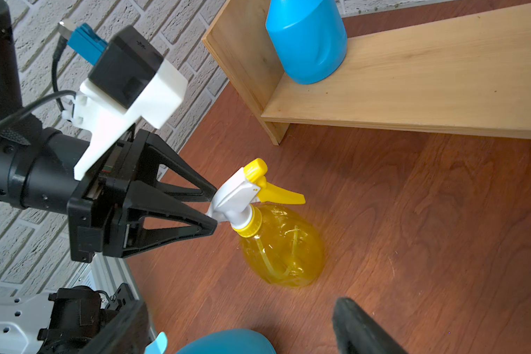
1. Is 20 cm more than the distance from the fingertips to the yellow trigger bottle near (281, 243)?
yes
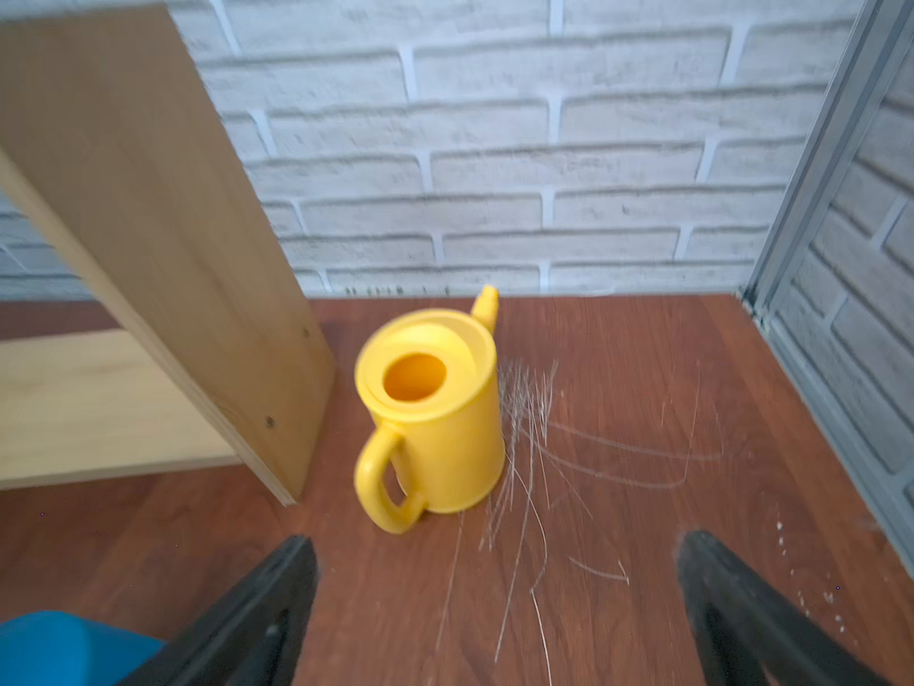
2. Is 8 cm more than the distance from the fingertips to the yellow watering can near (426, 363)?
no
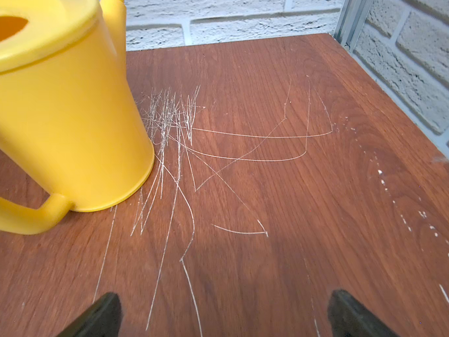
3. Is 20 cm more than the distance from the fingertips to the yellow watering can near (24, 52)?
yes
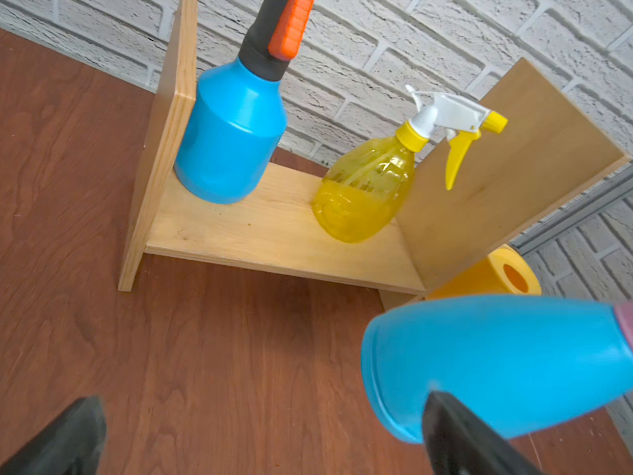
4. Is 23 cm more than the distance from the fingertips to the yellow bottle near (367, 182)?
no
